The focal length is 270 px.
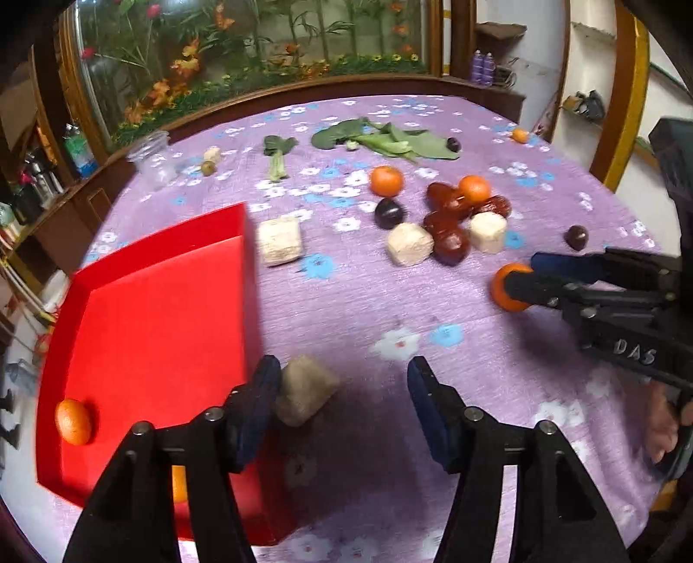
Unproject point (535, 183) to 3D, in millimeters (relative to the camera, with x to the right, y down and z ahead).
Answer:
(259, -147, 272)

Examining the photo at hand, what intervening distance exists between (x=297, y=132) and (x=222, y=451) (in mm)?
467

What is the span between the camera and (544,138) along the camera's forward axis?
0.942 m

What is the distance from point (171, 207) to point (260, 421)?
12.96 inches

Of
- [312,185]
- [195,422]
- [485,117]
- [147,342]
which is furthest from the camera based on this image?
[485,117]

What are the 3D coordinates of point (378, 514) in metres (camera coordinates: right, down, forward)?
(0.016, 0.111, 0.097)

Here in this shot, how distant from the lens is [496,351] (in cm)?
14.6

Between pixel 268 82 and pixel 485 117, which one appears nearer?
pixel 485 117

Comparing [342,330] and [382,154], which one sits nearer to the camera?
[342,330]

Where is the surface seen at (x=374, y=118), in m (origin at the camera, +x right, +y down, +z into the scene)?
(0.055, -0.329, 0.425)

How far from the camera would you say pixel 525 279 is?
0.128m

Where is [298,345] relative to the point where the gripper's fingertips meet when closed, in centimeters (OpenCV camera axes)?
(-2.9, -0.2, 3.0)

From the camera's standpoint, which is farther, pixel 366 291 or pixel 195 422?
pixel 366 291

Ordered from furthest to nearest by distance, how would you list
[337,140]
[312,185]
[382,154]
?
[337,140] → [382,154] → [312,185]

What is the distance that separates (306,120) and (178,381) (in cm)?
49.5

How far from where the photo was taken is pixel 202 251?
0.220 m

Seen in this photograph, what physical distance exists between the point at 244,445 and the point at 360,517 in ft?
0.263

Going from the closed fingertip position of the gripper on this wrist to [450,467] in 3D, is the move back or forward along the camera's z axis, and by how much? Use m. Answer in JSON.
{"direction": "back", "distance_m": 0.071}

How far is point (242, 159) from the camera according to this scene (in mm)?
346

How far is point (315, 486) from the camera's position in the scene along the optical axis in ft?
0.356

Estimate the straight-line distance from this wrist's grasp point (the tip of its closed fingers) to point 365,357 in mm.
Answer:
26

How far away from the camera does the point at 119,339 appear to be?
0.166 m

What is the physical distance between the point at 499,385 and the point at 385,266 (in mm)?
115

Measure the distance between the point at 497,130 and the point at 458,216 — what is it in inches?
15.39

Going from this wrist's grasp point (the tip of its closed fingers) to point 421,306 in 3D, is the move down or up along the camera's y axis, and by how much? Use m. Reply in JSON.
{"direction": "up", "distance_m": 0.025}

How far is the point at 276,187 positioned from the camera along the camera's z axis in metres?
0.278

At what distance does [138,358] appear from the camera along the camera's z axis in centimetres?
15.5
